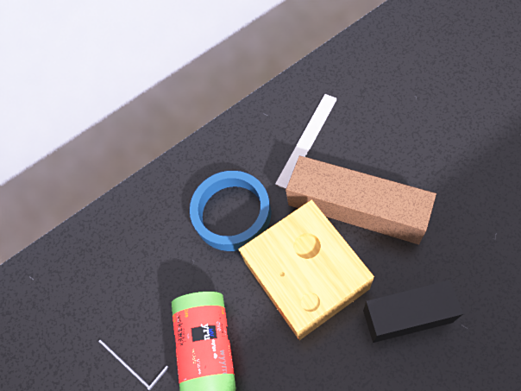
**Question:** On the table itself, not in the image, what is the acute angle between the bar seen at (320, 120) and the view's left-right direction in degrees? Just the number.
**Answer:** 62

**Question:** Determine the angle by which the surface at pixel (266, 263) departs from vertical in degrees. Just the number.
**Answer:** 90

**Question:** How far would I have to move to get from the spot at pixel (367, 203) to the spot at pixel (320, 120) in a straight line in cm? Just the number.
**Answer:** 15.5

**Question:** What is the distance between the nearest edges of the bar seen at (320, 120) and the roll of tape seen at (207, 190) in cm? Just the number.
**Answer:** 1.7

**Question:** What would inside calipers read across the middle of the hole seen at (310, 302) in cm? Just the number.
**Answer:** 2.0

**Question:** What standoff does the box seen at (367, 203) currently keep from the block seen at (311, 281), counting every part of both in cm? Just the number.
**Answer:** 0.6

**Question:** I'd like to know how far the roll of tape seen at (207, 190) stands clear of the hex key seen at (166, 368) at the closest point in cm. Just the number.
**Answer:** 14.4

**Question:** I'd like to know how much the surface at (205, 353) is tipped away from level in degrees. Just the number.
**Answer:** 15

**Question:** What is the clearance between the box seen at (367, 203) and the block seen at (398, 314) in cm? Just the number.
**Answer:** 5.8

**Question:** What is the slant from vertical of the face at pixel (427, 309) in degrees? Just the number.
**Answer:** 90

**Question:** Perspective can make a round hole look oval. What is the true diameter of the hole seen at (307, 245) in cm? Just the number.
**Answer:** 2.9

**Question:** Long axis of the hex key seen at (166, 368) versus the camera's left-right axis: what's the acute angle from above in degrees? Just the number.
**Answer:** 40

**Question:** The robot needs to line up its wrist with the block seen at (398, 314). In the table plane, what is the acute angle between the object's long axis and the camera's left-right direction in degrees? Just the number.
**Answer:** 12

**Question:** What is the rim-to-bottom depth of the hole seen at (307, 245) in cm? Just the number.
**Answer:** 0.8

